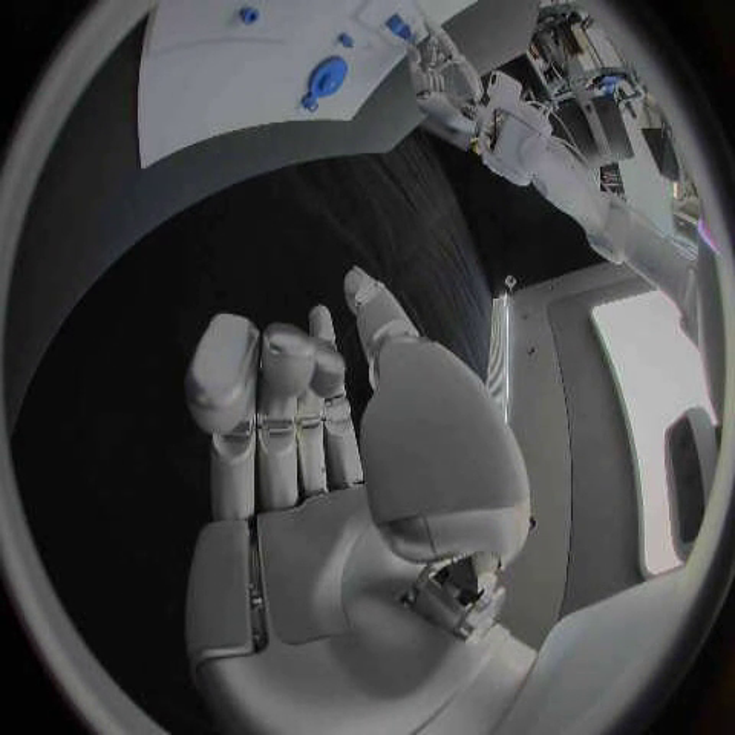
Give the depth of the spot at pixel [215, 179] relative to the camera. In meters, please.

about 0.22 m

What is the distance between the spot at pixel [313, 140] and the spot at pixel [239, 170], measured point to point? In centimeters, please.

about 16 cm

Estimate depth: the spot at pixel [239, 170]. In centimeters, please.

about 24 cm

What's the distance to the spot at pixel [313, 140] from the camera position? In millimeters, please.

about 309 mm

